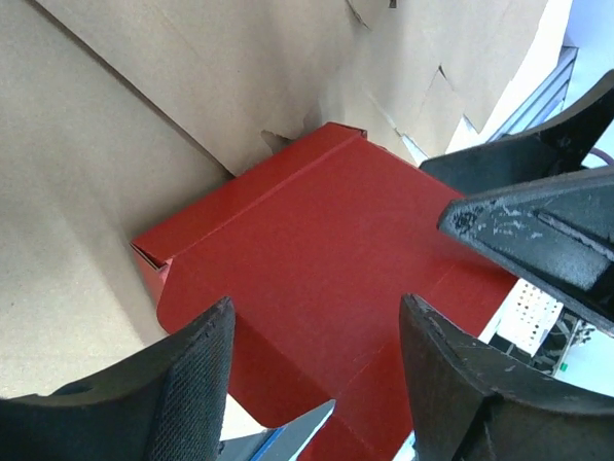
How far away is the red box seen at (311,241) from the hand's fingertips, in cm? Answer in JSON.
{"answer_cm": 3.7}
